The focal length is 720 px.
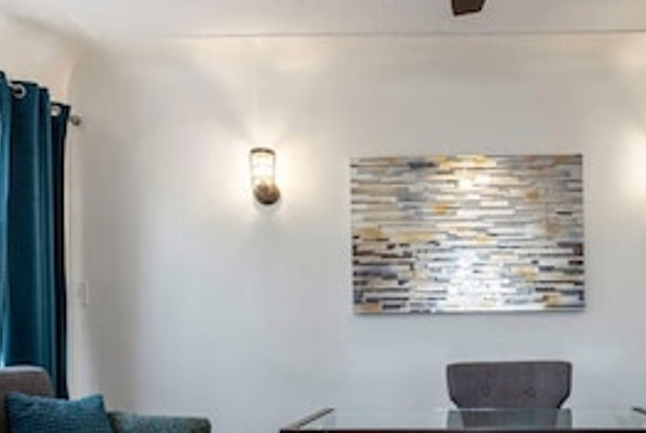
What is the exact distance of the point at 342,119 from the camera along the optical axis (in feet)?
12.8

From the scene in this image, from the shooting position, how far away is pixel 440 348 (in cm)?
357

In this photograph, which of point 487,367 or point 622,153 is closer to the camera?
point 487,367

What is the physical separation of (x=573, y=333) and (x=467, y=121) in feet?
3.99

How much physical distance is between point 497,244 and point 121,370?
2.07 metres

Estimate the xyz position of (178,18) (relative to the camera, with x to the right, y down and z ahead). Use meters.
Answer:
(-0.64, -0.91, 3.82)

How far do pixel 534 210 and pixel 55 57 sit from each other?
2.58m

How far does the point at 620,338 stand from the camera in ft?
11.1

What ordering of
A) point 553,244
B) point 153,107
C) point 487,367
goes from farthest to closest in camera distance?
point 153,107, point 553,244, point 487,367

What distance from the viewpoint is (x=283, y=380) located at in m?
3.74

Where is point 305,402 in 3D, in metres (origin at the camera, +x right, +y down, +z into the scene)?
(-0.08, 0.97, 3.70)

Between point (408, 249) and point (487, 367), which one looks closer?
point (487, 367)

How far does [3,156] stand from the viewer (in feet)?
11.9

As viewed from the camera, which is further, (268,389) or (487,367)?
(268,389)

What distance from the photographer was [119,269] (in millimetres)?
4024

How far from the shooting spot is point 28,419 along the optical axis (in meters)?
2.88

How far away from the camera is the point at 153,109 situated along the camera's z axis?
4.14m

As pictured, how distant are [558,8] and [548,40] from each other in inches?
14.3

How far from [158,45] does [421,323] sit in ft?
6.56

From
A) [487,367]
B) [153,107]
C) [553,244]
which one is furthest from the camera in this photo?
[153,107]

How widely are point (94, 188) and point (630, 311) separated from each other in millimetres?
2875

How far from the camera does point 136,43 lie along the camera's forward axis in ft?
13.7

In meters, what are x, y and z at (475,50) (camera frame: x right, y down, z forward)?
(0.81, -0.84, 3.80)
